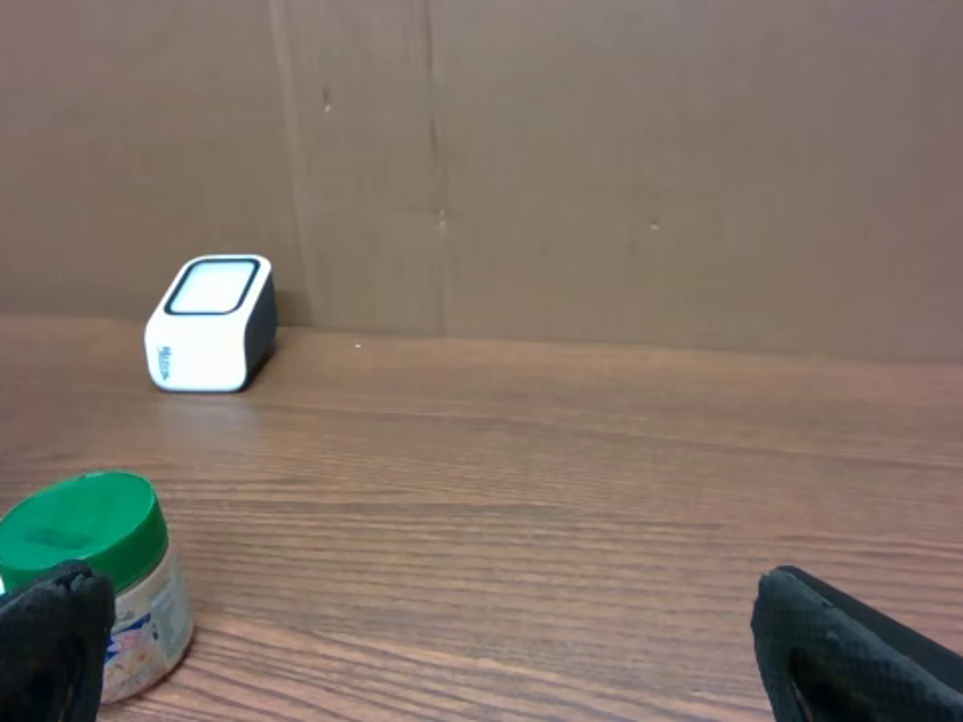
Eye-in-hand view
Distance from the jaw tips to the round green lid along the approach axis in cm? 15 cm
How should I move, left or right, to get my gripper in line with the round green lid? left
